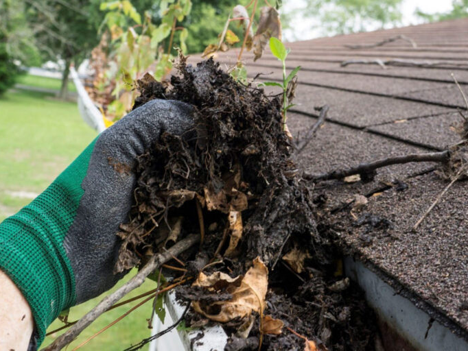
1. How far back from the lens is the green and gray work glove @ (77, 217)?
38.4 centimeters.
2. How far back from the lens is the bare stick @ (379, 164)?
45.5 centimeters.
